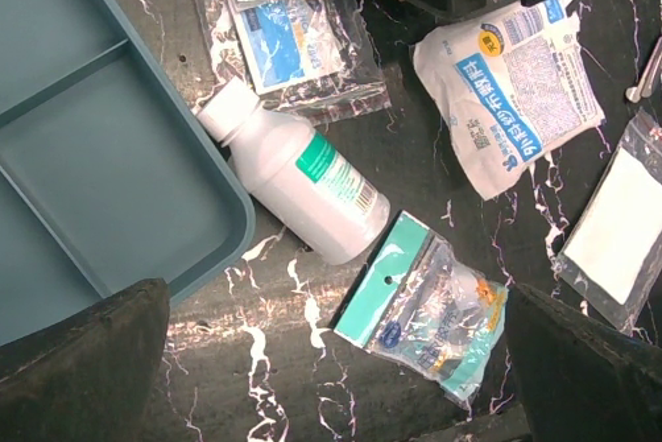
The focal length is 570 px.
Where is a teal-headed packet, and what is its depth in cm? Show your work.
Location: (421, 306)
Edge pixels: (400, 364), (461, 262)
Span in pixels = sqrt((461 - 400)^2 + (364 - 262)^2) = 119 px
Actual span: about 6.9 cm
Distance = focal length * actual span / span in pixels = 570 * 6.9 / 119 = 33.1 cm
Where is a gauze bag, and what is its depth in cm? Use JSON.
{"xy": [625, 221], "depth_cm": 39.3}
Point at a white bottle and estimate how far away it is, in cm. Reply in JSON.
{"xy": [303, 174], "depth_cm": 26.1}
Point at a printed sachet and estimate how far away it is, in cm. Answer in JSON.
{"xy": [513, 81], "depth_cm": 33.4}
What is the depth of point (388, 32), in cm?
32.2
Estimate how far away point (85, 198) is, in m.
0.27
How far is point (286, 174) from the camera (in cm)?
26.0
